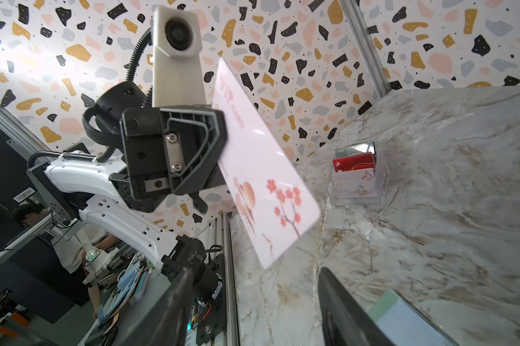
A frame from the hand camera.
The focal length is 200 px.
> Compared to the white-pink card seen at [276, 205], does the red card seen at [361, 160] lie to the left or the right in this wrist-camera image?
right
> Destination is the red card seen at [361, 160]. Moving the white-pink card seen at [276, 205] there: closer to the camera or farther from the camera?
farther
